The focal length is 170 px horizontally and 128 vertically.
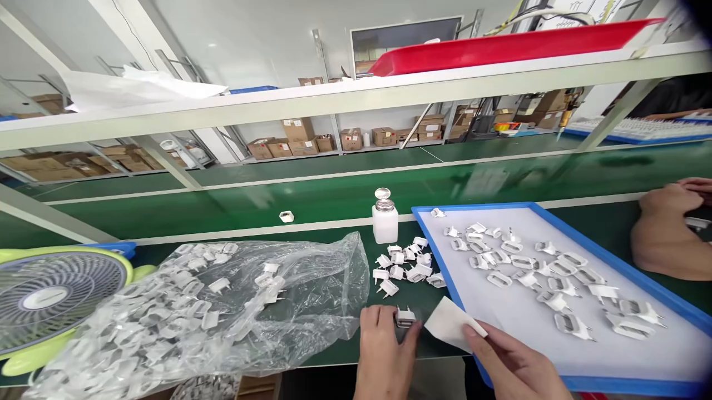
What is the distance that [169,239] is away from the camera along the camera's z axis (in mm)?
548

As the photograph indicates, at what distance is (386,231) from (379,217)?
6.1 centimetres

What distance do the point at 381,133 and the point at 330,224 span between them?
314.8 cm

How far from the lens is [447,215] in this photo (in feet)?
1.72

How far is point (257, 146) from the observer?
3.15 m

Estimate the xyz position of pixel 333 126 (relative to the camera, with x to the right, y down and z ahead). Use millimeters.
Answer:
(-331, -1642, 2970)

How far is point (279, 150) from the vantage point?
308.1cm

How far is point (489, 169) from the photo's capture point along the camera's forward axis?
1577mm

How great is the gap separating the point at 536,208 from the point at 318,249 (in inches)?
24.54

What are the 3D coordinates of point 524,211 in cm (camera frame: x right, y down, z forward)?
(49.1, 4.9, 49.9)

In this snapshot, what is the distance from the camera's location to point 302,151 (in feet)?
10.13

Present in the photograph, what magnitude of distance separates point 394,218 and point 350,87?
13.61 inches

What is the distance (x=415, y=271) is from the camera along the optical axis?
1.219 ft

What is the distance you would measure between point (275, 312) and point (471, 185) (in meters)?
2.12

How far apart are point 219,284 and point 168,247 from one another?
0.47 meters

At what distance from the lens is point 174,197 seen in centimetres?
77.2

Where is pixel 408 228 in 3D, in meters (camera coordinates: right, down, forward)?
(0.206, 0.149, 0.649)

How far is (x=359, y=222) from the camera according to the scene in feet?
1.75
